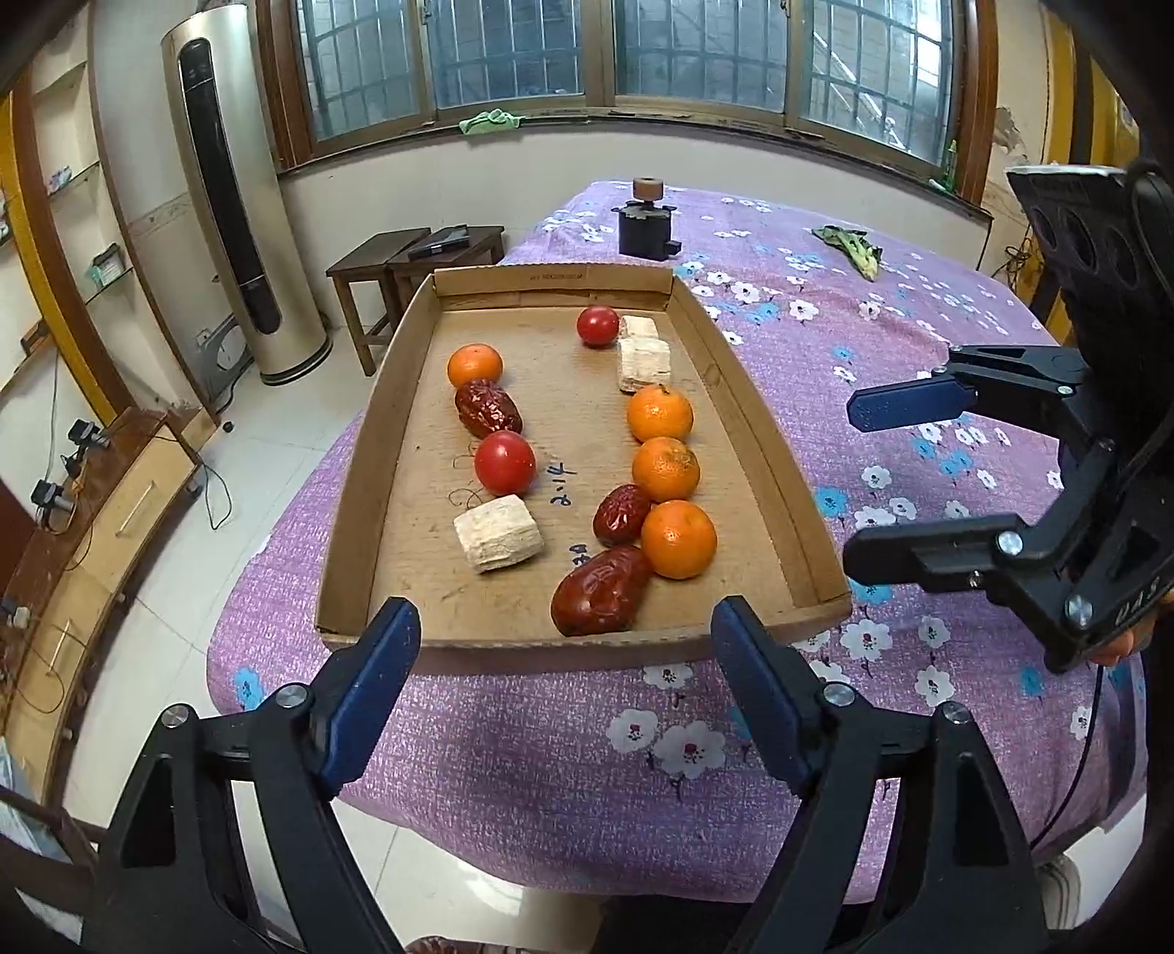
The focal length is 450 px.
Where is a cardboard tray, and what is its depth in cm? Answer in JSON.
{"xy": [409, 478], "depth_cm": 23.0}
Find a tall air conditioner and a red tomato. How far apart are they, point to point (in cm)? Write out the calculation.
Tall air conditioner: at (271, 329), depth: about 151.4 cm
Red tomato: at (503, 461), depth: about 20.2 cm
Gap in the image plane: about 134.1 cm
Depth gap = 151.4 - 20.2 = 131.2 cm
Total distance = sqrt(gap in the image plane^2 + depth gap^2) = sqrt(134.1^2 + 131.2^2) = 187.6 cm
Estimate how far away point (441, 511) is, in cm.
21.6
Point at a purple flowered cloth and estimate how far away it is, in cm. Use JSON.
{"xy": [629, 780], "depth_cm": 13.9}
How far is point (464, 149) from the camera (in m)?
1.224
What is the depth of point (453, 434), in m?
0.252
